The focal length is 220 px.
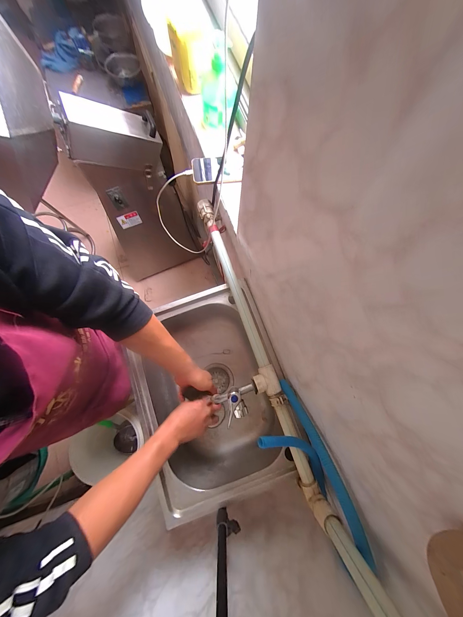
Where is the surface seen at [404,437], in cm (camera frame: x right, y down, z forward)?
(13.9, 10.4, 17.5)

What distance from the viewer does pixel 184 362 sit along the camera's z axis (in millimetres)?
494

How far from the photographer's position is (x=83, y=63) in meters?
1.13

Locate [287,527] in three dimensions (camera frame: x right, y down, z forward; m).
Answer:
(0.132, 0.521, 0.518)

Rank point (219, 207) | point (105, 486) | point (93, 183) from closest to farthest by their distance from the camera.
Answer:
point (105, 486), point (219, 207), point (93, 183)

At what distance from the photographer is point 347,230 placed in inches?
6.35

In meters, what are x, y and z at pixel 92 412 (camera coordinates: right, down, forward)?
(-0.348, 0.261, 0.545)

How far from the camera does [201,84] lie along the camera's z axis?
54.2 centimetres

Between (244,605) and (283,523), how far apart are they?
0.591 feet

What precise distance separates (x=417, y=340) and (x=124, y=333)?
0.43 metres

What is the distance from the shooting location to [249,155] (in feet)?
0.89

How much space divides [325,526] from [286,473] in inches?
4.79

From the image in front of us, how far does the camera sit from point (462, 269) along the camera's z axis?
0.10 meters

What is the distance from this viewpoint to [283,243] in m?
0.27

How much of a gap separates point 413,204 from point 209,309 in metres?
0.62

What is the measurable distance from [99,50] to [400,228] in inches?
69.16

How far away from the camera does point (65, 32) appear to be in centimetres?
106.9

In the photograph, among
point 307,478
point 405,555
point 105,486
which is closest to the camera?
point 405,555

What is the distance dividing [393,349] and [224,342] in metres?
0.57

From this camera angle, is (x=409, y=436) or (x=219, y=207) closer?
(x=409, y=436)

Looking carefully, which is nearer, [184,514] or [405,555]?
[405,555]

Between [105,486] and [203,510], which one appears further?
[203,510]

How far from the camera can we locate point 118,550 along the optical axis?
0.62 metres
